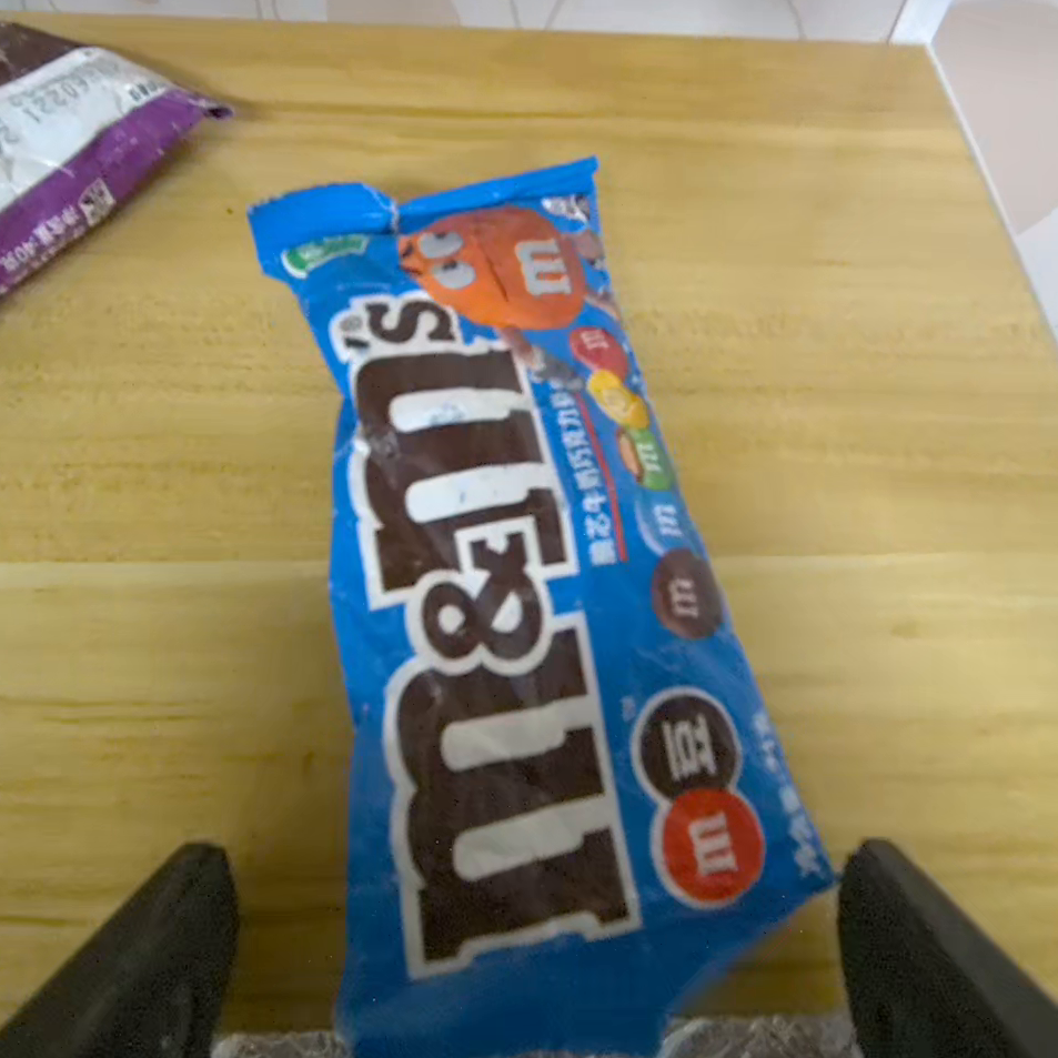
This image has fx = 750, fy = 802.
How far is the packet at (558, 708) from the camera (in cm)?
11.1
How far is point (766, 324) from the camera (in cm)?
14.6
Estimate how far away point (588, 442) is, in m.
0.107
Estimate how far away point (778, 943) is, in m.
0.097
